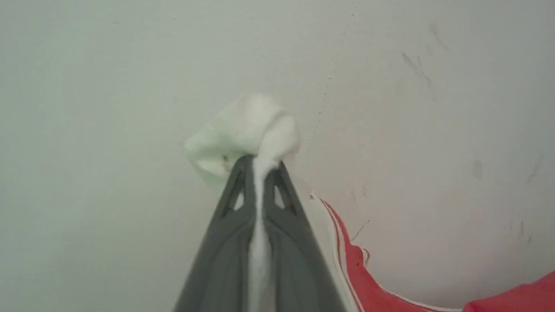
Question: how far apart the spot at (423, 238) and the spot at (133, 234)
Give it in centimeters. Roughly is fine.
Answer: A string stretched from the spot at (423, 238) to the spot at (133, 234) would measure 21 centimeters.

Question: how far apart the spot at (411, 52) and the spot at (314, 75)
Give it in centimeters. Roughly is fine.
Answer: A string stretched from the spot at (411, 52) to the spot at (314, 75) would measure 7 centimeters.

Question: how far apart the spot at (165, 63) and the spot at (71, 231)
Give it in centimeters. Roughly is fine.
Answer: A string stretched from the spot at (165, 63) to the spot at (71, 231) would measure 12 centimeters.

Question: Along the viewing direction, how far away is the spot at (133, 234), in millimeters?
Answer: The spot at (133, 234) is at a depth of 213 millimeters.

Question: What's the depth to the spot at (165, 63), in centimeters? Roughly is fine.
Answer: The range from the camera to the spot at (165, 63) is 18 centimeters.

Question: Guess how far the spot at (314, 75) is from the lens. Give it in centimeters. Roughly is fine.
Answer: From where the picture was taken, the spot at (314, 75) is about 20 centimeters away.

